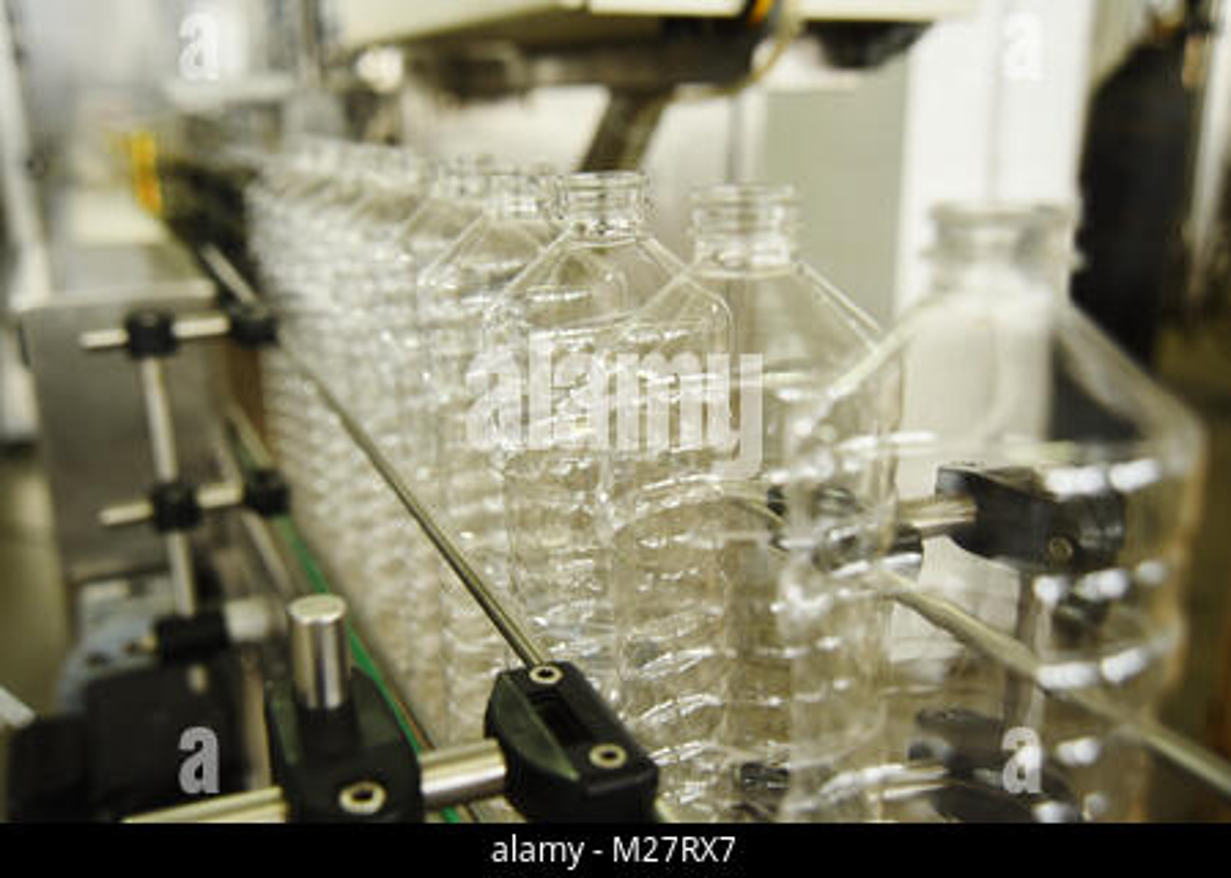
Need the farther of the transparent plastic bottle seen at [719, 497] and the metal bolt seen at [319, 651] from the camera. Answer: The transparent plastic bottle.
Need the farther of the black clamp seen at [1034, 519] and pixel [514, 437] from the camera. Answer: Pixel [514, 437].
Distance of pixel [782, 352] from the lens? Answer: 54.9 centimetres.
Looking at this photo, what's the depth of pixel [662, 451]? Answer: 55.1 centimetres.
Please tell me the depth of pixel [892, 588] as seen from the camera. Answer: 51.7 centimetres.
